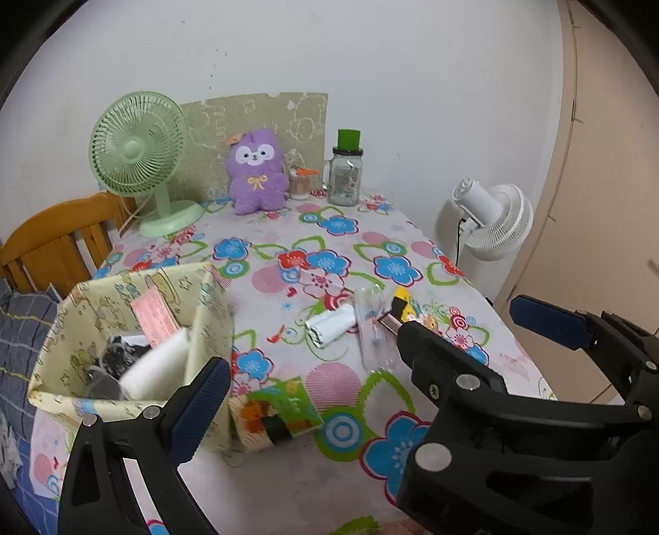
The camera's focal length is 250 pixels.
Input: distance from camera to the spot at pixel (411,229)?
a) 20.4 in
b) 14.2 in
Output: a
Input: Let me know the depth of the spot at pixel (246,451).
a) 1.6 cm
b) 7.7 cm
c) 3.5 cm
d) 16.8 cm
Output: d
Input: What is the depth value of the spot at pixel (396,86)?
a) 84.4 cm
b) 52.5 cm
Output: b
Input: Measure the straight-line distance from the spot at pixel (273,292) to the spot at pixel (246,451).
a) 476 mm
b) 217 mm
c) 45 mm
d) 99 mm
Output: b
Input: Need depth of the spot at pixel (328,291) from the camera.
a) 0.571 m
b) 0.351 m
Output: b
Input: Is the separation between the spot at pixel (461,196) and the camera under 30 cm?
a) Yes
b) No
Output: b
